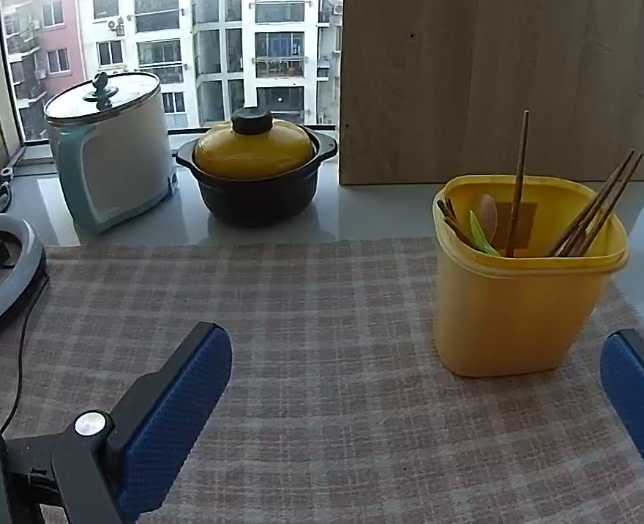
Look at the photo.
Measured in 3D, the distance from pixel x=37, y=251 to pixel x=178, y=333 is 227 mm.
Pixel x=244, y=333 and pixel x=312, y=475 sit about 153 mm from each other.
The camera is separated from pixel x=244, y=333 by 414 mm.
The range from the camera to pixel x=116, y=113 is 470 mm.
Comparing pixel x=178, y=333 and pixel x=321, y=476, the smaller distance from the camera belongs to pixel x=321, y=476.
Seen from the camera, pixel x=574, y=474 lies at a depth of 277 mm.
